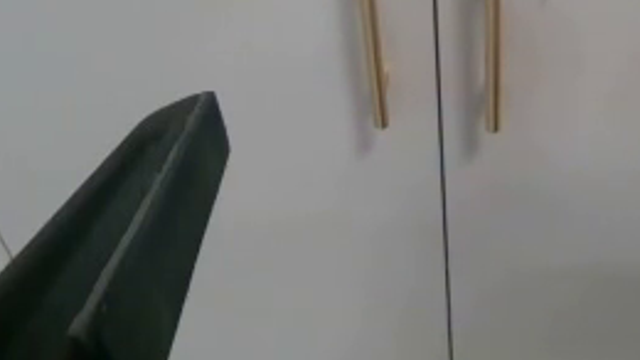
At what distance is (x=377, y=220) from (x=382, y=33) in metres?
0.18

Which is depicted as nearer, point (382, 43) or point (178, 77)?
point (382, 43)

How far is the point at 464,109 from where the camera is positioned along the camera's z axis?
0.59 m

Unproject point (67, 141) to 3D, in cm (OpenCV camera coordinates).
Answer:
(-19.5, -3.1, 68.3)

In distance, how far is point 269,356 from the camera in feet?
2.72

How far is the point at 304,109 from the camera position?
61.6cm

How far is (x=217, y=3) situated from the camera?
57.0 centimetres

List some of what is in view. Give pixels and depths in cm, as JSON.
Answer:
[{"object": "cabinet doors", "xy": [274, 228], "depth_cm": 70.8}]

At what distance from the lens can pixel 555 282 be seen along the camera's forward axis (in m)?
0.69

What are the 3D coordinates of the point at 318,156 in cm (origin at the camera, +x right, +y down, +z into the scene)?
(0.1, -1.9, 64.4)

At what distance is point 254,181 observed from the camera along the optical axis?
67.4cm

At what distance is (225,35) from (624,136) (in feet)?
0.99

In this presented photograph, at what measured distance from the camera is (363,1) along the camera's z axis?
503mm

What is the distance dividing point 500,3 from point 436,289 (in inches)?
11.63

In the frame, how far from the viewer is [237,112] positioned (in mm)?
628

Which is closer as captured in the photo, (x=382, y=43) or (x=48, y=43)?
(x=382, y=43)

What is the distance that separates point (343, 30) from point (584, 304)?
1.121ft

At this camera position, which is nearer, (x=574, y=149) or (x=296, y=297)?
(x=574, y=149)
